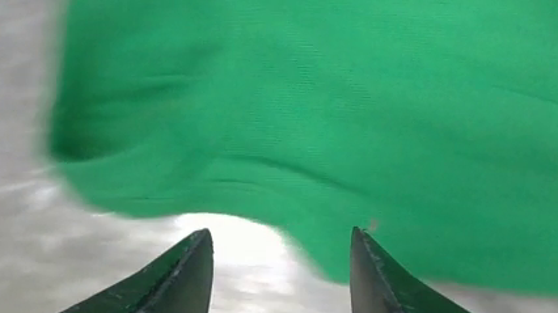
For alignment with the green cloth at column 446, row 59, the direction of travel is right.
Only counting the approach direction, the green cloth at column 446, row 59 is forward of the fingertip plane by 4.8 in.
